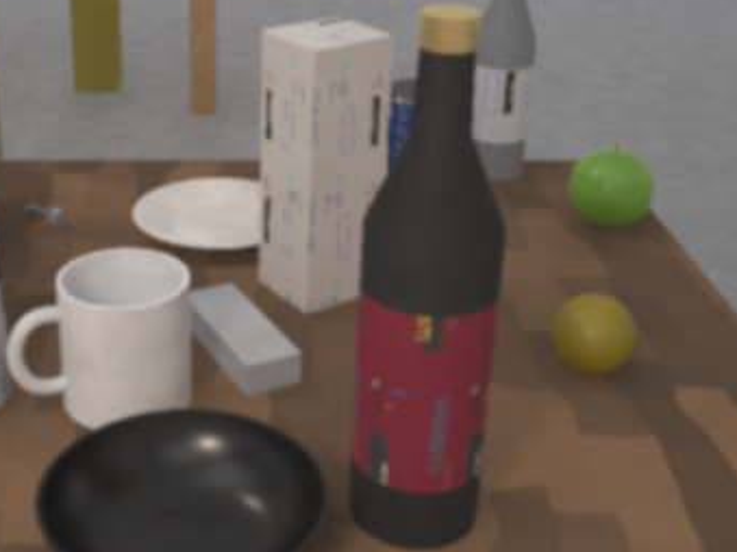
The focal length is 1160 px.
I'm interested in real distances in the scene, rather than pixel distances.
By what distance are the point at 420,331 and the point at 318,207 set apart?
0.282 metres

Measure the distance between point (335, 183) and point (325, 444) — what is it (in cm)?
21.3

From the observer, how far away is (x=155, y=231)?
0.997 meters

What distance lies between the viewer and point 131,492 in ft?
2.255

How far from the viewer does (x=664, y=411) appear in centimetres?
81.9

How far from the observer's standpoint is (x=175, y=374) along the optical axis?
0.759 metres

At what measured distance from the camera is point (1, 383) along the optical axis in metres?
0.756

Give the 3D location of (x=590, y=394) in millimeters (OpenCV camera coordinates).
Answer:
(152, 81, 833)

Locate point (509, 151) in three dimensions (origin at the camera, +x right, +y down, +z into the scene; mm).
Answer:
(139, -124, 1165)

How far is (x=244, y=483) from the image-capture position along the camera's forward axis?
0.697m

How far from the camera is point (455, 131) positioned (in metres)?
0.585

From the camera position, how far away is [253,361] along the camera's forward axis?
798mm

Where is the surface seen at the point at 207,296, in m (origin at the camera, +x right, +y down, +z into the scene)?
(-0.122, 0.016, 0.877)

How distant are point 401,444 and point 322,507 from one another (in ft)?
0.178

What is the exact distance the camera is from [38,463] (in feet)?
2.361
